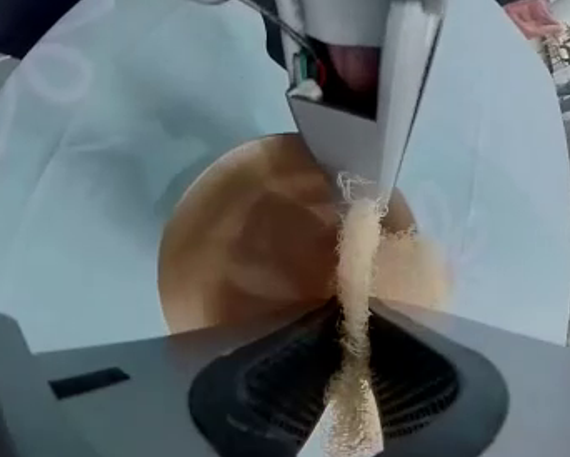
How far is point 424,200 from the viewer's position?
18.1 cm

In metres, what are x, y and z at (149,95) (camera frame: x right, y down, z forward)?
(-0.090, -0.077, 0.142)

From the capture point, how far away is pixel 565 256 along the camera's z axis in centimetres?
24.9

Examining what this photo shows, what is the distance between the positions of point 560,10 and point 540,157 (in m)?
5.397

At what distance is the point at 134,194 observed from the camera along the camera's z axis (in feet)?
0.462

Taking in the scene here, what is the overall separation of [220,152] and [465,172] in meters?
0.219

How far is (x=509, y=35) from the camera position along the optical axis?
0.258 metres

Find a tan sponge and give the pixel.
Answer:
(357, 297)

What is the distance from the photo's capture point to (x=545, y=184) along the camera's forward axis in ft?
0.792

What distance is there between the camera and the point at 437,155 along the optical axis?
18.8cm

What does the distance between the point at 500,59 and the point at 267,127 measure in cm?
40.8

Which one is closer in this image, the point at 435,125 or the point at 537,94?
the point at 435,125

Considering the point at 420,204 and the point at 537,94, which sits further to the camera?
the point at 537,94

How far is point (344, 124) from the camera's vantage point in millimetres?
61

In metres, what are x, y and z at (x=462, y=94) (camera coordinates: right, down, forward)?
(0.195, -0.147, 0.204)

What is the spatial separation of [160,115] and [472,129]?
0.944ft

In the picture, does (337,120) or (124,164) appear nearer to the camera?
(337,120)

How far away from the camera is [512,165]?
21.8 cm
